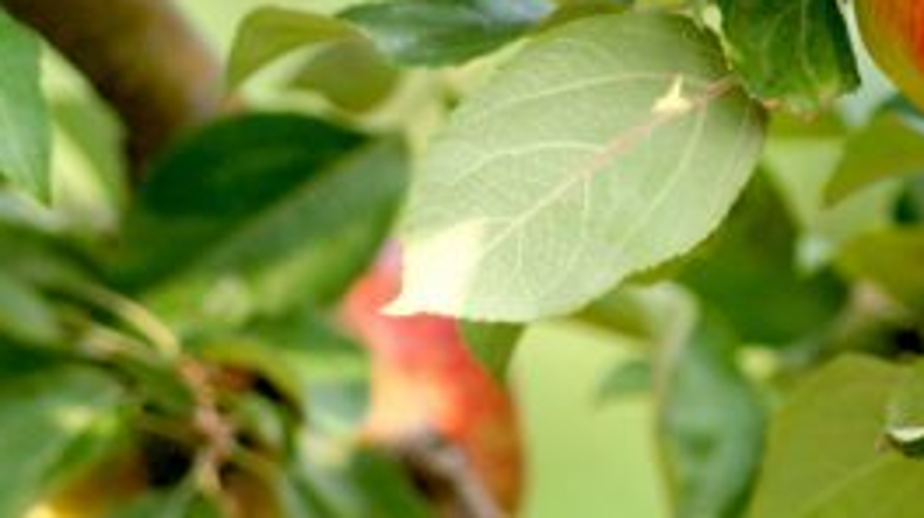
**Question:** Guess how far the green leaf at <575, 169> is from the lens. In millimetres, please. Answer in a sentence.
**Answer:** The estimated depth of the green leaf at <575, 169> from the camera is 679 millimetres.

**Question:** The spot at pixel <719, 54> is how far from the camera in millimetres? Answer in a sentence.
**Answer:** The spot at pixel <719, 54> has a depth from the camera of 696 millimetres.

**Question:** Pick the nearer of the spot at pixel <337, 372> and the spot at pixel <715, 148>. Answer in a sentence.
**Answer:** Of the spot at pixel <337, 372> and the spot at pixel <715, 148>, the camera is closer to the spot at pixel <715, 148>.

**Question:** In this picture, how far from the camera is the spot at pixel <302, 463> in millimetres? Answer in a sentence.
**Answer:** The distance from the camera to the spot at pixel <302, 463> is 914 millimetres.

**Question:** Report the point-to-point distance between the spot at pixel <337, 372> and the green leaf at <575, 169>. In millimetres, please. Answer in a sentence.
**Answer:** In the real scene, the spot at pixel <337, 372> and the green leaf at <575, 169> are separated by 235 millimetres, point to point.

